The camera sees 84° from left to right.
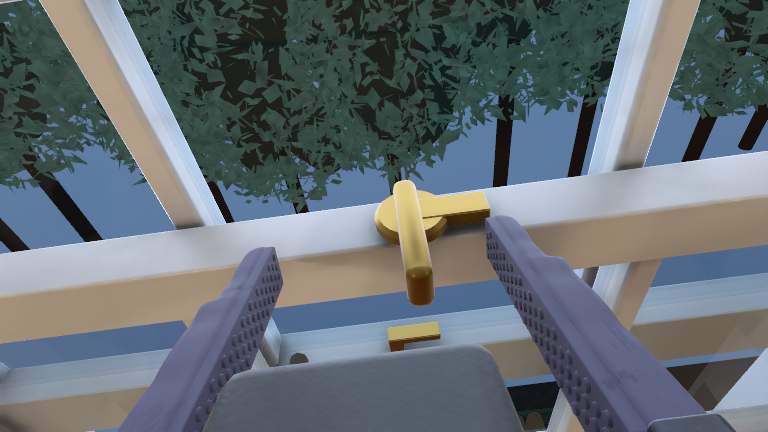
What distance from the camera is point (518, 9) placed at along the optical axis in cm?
358.0

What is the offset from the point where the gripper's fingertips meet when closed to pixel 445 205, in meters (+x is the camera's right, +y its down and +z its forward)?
(0.029, -0.018, 0.027)

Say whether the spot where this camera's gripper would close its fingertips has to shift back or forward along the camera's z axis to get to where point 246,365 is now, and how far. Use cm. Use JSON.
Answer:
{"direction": "back", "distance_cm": 4.6}

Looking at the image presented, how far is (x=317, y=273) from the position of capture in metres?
0.202

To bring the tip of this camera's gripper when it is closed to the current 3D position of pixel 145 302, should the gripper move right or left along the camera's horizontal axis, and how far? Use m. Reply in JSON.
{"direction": "left", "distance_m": 0.114}

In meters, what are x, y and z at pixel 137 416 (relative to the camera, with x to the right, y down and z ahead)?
(-0.051, 0.042, 0.089)

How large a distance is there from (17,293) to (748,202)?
1.094 ft

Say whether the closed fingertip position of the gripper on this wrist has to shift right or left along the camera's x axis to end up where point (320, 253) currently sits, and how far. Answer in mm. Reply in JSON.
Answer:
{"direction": "left", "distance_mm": 28}

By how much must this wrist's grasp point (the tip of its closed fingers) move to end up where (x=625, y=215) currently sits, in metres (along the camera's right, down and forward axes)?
(0.108, -0.014, 0.023)

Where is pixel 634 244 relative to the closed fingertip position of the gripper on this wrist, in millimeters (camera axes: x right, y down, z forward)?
(120, 0, 36)

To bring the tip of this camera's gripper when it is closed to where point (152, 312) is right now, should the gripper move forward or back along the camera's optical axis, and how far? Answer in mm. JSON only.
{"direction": "forward", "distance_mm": 44}

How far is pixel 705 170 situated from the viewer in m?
0.206

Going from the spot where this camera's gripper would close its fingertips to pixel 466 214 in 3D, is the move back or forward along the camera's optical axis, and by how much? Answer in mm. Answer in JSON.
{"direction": "forward", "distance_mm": 22}

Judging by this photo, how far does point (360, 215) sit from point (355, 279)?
3.1 centimetres

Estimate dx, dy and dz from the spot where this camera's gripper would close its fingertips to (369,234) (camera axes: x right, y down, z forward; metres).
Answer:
(-0.006, -0.005, 0.032)

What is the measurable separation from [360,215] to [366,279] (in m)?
0.031

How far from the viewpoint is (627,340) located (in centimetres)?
9.1

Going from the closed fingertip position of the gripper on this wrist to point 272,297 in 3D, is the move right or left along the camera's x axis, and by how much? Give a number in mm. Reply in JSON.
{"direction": "left", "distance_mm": 39}

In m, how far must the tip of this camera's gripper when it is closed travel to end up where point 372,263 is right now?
0.033

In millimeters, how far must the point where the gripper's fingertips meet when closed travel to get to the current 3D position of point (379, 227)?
26
